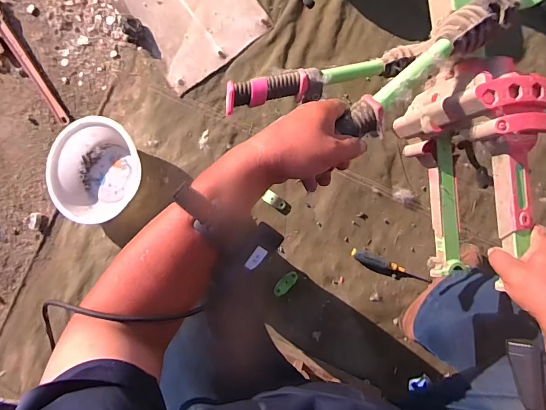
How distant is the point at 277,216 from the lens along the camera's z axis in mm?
942

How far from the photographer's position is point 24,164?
1.014 metres

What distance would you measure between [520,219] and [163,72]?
2.789 feet

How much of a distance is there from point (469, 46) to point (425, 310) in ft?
1.886

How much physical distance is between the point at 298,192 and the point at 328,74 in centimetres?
43.3

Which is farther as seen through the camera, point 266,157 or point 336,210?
point 336,210

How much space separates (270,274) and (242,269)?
0.229ft

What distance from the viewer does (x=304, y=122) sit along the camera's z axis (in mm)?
364

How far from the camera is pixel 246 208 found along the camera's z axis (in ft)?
1.237

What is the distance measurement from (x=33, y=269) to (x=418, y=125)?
1028mm

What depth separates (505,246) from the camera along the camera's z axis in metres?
0.478

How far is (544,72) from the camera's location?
2.846 ft

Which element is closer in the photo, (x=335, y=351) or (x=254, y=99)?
(x=254, y=99)

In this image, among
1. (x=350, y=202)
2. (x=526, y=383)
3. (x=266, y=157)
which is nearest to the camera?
(x=266, y=157)

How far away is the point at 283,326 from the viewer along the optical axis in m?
0.918

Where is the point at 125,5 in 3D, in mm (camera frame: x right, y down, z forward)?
(-384, -517, 968)

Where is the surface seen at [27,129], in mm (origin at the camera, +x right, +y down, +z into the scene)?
(-658, -201, 997)

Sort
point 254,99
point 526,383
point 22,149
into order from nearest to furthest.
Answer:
1. point 526,383
2. point 254,99
3. point 22,149

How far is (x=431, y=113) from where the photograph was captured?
0.504 meters

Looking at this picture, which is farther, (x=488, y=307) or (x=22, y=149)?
(x=22, y=149)

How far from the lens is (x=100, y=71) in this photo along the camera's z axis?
0.993 m

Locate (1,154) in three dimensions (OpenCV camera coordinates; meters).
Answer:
(-0.742, -0.139, 1.019)

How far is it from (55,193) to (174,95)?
1.272ft
